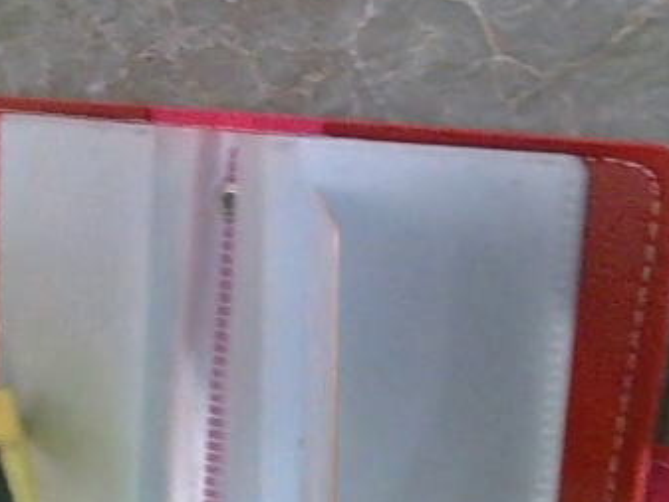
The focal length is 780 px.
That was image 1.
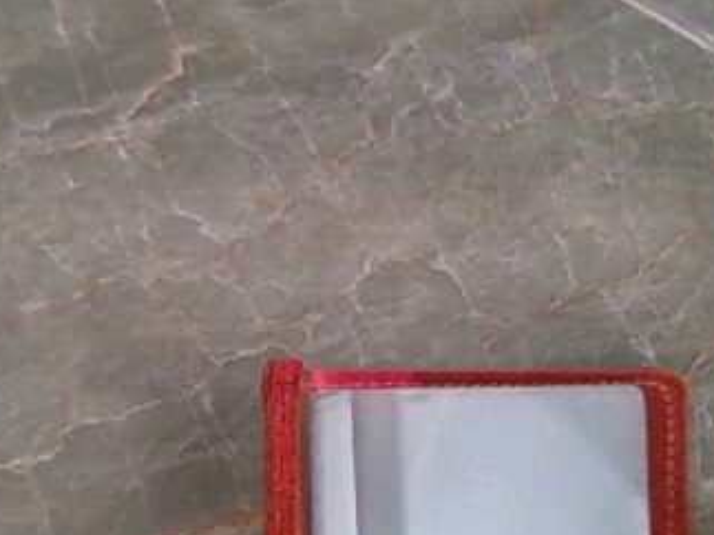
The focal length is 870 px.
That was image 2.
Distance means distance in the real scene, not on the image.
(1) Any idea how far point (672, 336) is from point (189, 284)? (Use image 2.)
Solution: Roughly 10.5 cm in a straight line.
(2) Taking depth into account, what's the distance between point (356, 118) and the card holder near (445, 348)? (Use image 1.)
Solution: Around 4.2 cm.
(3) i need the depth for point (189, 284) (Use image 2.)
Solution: Approximately 17.8 cm.
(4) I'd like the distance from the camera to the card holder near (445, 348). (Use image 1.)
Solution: The camera is 12.0 cm from the card holder near (445, 348).
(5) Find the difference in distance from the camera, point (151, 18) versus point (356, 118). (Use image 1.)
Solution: Roughly 2.5 cm.
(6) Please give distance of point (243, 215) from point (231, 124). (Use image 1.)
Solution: Around 1.9 cm.
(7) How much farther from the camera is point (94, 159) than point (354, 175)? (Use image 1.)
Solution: Close to 3.4 cm.
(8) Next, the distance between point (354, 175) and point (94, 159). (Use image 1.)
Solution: That's roughly 6.4 cm.
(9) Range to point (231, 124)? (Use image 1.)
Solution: Roughly 14.7 cm.
